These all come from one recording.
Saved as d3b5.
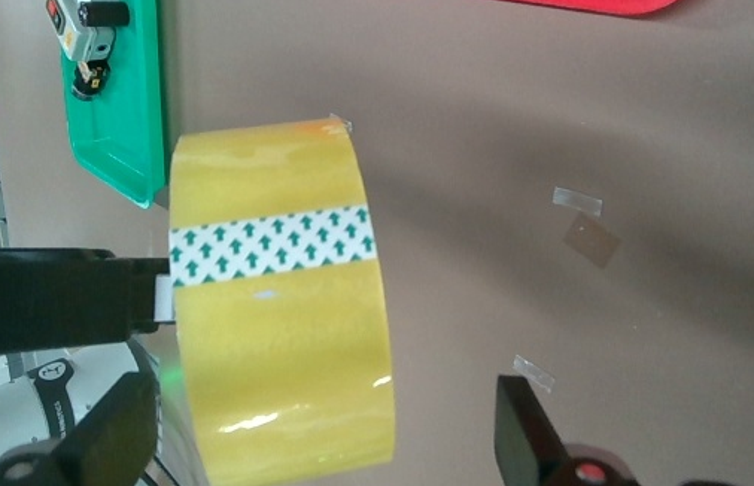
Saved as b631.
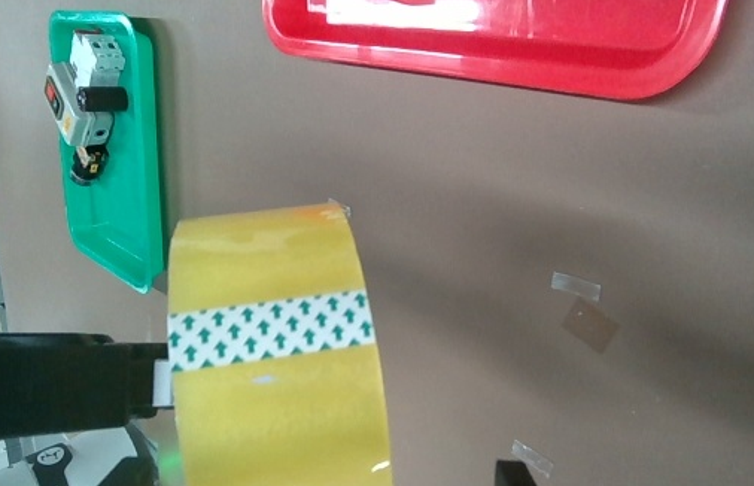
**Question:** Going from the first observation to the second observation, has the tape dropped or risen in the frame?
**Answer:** dropped

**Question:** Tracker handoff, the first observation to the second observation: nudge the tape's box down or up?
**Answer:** down

